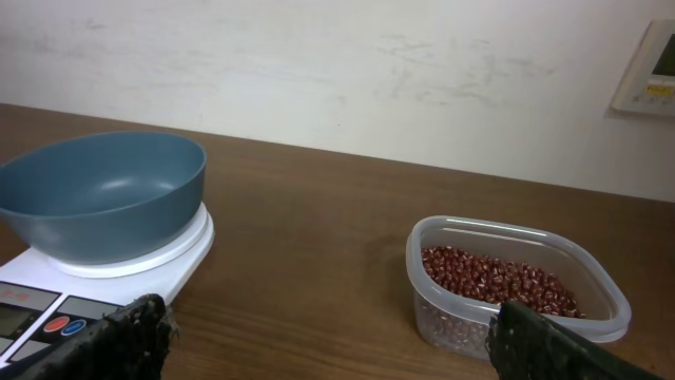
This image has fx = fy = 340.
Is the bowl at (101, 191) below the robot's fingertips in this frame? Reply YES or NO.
NO.

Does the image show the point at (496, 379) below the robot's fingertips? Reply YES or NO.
YES.

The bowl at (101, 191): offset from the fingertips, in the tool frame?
In the end effector's own frame, reaching the bowl at (101, 191) takes a move of 256 mm left, 85 mm down and 262 mm forward.

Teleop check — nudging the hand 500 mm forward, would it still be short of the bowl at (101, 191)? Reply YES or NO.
NO

